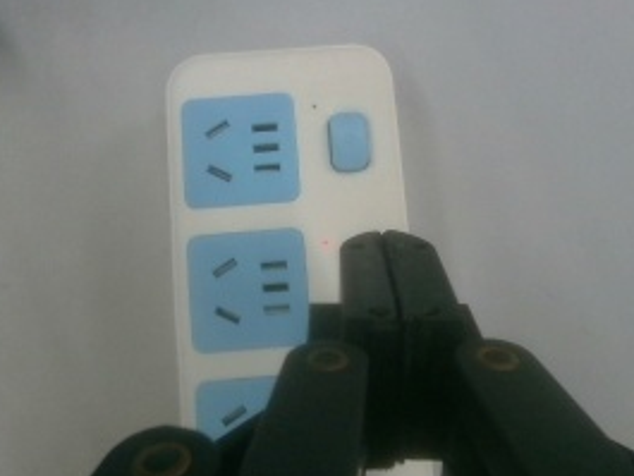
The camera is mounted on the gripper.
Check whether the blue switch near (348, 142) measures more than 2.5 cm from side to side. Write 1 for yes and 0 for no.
0
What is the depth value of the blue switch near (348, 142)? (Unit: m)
0.158
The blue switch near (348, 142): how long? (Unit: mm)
18
